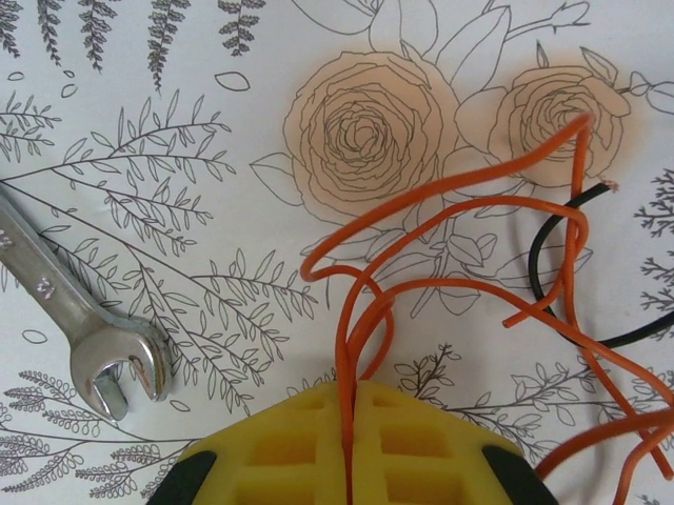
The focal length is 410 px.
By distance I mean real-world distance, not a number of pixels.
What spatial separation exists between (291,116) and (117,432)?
97mm

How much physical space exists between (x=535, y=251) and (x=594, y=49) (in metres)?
0.044

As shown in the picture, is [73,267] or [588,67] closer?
[588,67]

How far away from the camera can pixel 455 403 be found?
0.312ft

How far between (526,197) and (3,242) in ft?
0.442

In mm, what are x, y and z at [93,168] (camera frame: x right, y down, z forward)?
(-65, -22, 108)

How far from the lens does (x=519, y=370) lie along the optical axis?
0.302 feet

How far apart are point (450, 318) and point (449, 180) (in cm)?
3.1

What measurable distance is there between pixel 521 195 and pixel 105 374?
11.4cm

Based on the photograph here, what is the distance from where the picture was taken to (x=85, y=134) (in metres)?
0.107

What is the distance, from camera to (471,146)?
0.298 feet

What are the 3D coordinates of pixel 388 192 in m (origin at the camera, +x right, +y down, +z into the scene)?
(0.011, -0.014, 0.095)

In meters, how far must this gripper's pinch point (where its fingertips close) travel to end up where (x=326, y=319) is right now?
0.020

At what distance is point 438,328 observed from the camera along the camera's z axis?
95 mm

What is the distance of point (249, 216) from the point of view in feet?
0.331

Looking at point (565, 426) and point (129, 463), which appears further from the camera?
point (129, 463)

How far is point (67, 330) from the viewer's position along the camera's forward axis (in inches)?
4.28

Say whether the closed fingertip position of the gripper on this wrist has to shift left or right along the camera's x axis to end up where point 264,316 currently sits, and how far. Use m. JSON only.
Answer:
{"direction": "left", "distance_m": 0.021}

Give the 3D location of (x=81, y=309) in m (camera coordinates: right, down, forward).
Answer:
(-0.069, 0.015, 0.108)

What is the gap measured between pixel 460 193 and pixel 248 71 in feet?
0.192

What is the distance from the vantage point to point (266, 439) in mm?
72

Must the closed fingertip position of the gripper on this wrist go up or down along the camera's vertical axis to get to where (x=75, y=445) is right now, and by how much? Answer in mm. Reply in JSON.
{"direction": "down", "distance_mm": 20}

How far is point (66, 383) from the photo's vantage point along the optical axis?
0.113 metres

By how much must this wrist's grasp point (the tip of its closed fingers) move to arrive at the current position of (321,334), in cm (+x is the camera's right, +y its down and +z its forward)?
(-0.6, -1.5, 0.6)
